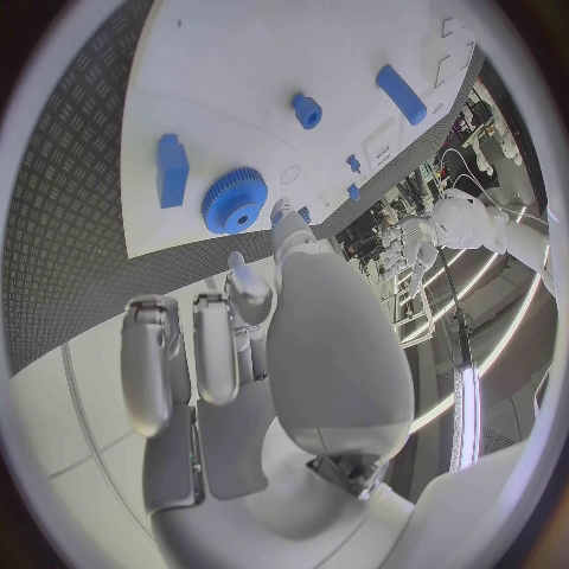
> So how far away from us is point column 223, row 250 in this picture (meters)? Roughly is fine. Reply in plain English.
Roughly 0.23 m.
> What is the distance between the camera and point column 257, row 181 (meters)? Roughly is fine. Reply in plain English.
I'd estimate 0.12 m.
> What's the depth of point column 180, row 249 in this frame (meters)? Roughly is fine. Reply in plain English.
Depth: 0.15 m.
> How far away does point column 424, row 298 sit from the point where this was shot (meters)? Roughly is fine. Reply in plain English.
About 1.02 m from the camera.
> Depth ordering question: point column 373, row 242 in front of point column 211, row 159 relative to the camera? Return a boolean.
False
